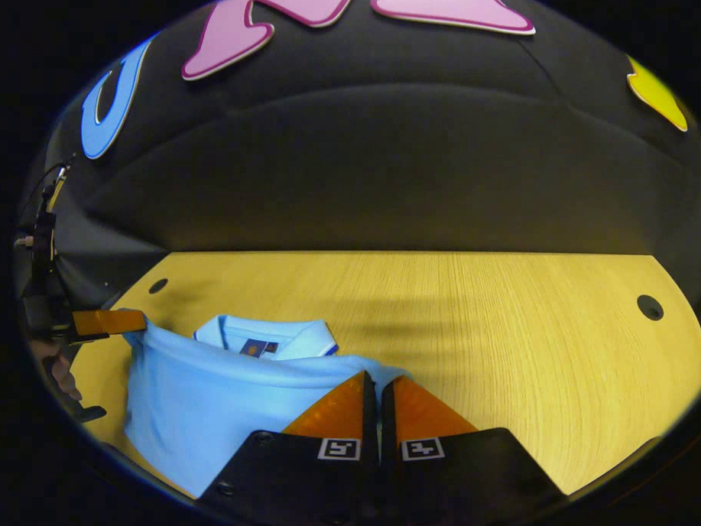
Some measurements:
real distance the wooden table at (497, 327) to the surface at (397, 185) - 18.4 centimeters
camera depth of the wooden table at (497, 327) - 18.1 centimeters
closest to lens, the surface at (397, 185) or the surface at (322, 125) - The surface at (322, 125)
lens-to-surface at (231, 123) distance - 20.7 centimeters
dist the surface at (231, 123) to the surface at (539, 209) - 36.2 centimeters
